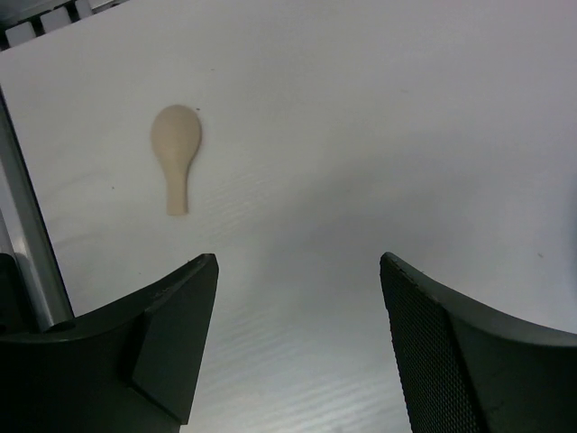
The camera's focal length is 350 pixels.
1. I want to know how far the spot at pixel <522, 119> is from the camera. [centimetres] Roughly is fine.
Estimated at 23 centimetres.
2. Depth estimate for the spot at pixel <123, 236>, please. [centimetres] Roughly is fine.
It's about 24 centimetres away.
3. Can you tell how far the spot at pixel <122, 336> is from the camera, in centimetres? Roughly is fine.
About 7 centimetres from the camera.
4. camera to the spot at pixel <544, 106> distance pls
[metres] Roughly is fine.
I'd say 0.23 metres.
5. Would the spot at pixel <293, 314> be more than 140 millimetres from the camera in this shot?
yes
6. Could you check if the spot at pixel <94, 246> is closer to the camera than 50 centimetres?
yes
